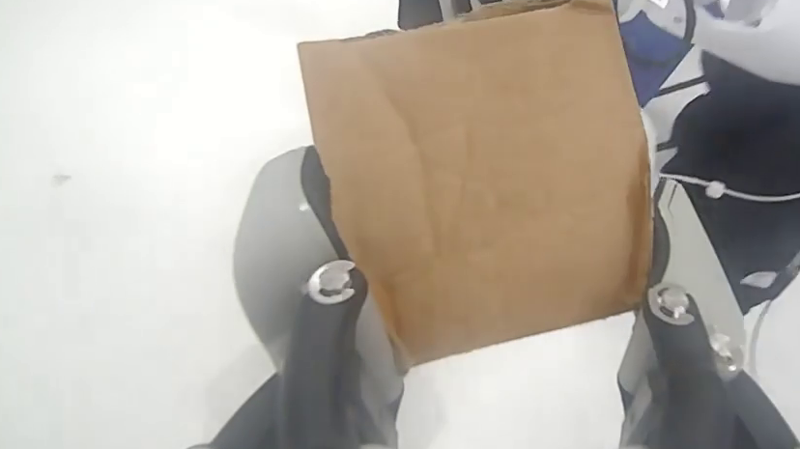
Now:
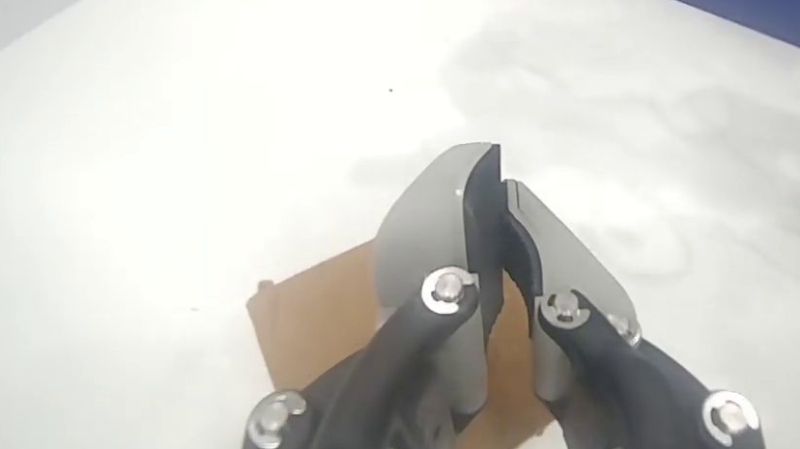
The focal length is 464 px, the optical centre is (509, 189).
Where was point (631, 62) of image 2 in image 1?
hidden
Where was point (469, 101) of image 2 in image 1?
hidden
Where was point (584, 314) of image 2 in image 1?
moved
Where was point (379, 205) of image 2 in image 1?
hidden
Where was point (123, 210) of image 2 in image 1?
[169, 106]
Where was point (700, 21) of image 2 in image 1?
hidden
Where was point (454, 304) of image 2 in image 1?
moved
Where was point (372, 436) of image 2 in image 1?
on the gripper
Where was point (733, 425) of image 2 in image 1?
on the gripper
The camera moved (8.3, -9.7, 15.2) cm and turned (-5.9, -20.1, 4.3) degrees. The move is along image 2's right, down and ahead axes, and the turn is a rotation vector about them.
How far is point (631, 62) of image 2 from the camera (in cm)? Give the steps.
Same point in image 1: hidden, so can't triangulate
Depth by eye ≈ 35.9 cm
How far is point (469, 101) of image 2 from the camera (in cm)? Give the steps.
Same point in image 1: hidden, so can't triangulate
Depth by eye ≈ 31.7 cm
